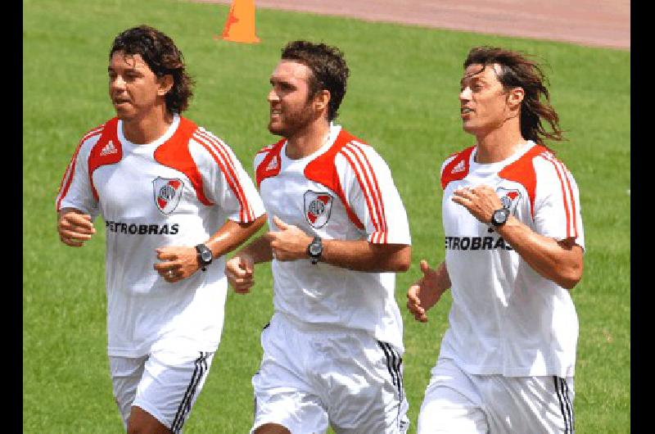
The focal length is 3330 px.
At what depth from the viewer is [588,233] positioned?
4050 centimetres

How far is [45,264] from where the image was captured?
1415 inches

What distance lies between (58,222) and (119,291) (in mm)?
561

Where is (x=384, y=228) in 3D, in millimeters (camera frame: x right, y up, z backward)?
(318, -66, -18625)

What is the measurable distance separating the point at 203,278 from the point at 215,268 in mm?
178

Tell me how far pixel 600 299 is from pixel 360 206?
17075 mm

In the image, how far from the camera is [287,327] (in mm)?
19594

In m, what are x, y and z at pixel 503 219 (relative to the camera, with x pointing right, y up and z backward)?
(0.90, -0.01, -17.06)

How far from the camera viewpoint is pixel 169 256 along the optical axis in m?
19.2

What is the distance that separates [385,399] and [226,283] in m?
1.46

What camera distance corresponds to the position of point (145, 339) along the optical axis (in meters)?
20.0

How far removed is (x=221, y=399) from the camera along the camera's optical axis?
91.6 ft

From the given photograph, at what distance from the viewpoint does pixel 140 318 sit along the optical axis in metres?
20.1

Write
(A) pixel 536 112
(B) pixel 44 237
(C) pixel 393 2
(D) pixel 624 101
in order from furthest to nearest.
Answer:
1. (C) pixel 393 2
2. (D) pixel 624 101
3. (B) pixel 44 237
4. (A) pixel 536 112

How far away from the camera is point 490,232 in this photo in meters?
18.1

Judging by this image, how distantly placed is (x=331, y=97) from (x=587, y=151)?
95.6ft

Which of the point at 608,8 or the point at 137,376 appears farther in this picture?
the point at 608,8

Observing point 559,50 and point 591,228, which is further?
point 559,50

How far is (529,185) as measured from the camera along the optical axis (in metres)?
17.9

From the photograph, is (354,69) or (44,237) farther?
(354,69)

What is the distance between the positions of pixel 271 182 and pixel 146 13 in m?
40.2

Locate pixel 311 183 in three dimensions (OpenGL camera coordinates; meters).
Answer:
(-0.09, 0.19, -19.09)

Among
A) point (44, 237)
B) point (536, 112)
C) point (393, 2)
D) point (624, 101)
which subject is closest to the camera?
point (536, 112)
